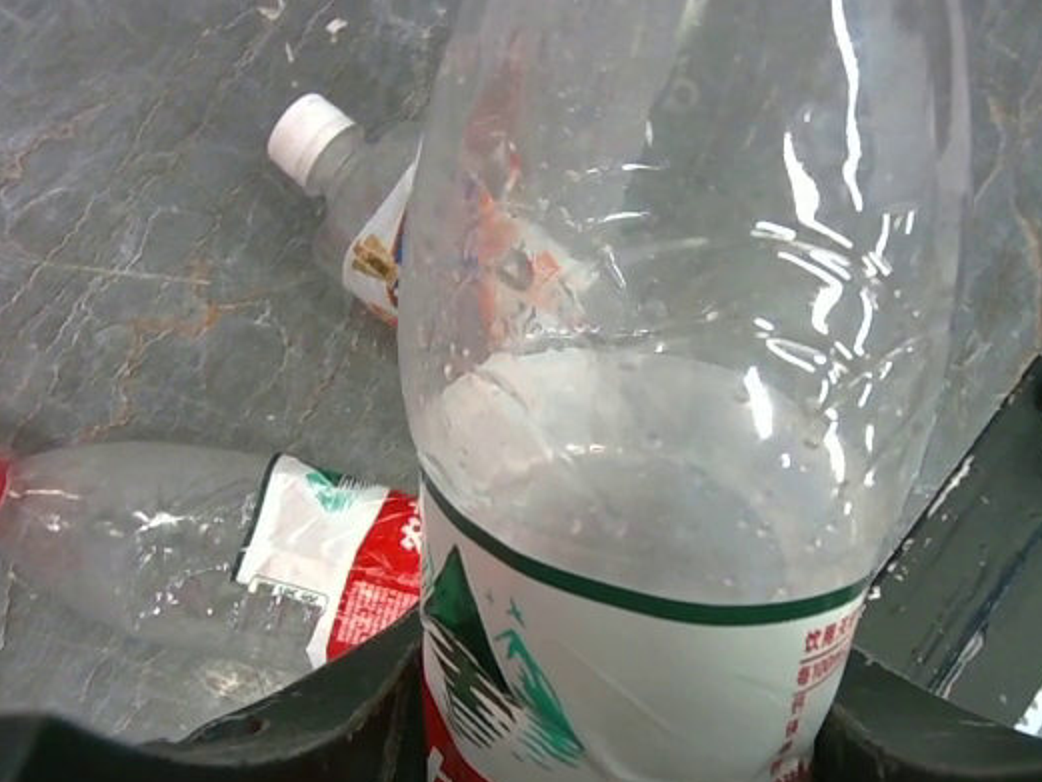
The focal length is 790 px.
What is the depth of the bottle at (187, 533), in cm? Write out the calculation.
Actual size ~ 6.4 cm
Opposite edges: (161, 640), (209, 450)
Size in pixels = sqrt((209 - 161)**2 + (640 - 450)**2) = 196 px
Distance from the camera = focal length * actual size / size in pixels = 790 * 6.4 / 196 = 25.8 cm
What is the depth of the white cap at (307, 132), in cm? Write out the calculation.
Actual size ~ 3.0 cm
Opposite edges: (280, 168), (331, 102)
Size in pixels = sqrt((331 - 280)**2 + (168 - 102)**2) = 83 px
Distance from the camera = focal length * actual size / size in pixels = 790 * 3.0 / 83 = 28.6 cm
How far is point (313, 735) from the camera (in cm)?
7.2
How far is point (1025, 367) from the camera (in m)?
0.43
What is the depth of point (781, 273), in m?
0.07
